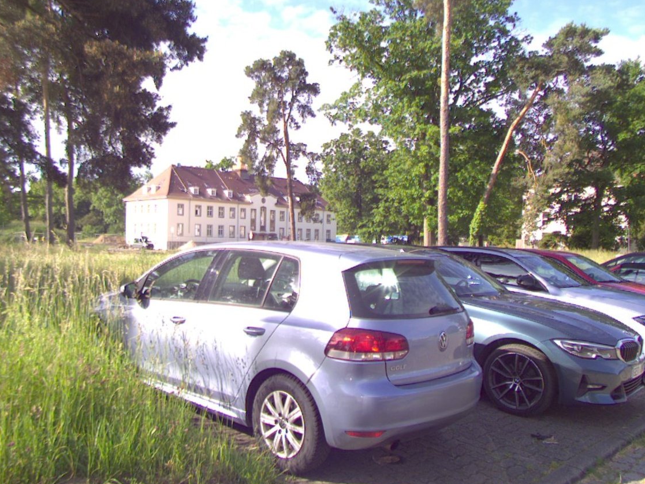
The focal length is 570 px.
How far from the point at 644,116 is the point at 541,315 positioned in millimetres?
71193

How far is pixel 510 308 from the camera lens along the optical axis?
5.61 m

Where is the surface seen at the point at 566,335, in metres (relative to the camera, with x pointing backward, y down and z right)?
(-5.24, 0.79, 2.11)

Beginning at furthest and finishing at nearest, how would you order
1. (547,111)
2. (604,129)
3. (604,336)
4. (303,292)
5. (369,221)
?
(369,221) → (604,129) → (547,111) → (604,336) → (303,292)

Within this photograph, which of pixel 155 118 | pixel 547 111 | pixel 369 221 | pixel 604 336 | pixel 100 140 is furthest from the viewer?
pixel 369 221

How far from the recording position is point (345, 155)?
79.2 m

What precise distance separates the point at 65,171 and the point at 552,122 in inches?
1919

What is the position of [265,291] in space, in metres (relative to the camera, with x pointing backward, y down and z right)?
(-4.15, 0.35, -0.42)

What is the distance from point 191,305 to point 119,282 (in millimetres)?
629

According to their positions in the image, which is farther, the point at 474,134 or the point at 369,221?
the point at 369,221

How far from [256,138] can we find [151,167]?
54.7 m

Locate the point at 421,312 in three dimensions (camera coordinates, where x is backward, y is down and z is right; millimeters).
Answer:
(-3922, 455, 649)

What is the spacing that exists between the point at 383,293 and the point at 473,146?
2294 inches

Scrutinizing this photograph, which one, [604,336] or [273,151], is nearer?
[604,336]

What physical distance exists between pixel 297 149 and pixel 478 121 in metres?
19.7

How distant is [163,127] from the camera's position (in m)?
9.04

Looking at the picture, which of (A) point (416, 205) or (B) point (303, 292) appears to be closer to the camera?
(B) point (303, 292)

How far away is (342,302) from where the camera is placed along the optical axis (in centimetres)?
366

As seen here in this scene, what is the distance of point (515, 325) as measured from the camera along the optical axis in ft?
17.9

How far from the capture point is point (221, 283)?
178 inches

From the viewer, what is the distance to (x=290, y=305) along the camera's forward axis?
388 centimetres

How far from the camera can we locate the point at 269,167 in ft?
207

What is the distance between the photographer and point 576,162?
6078 cm
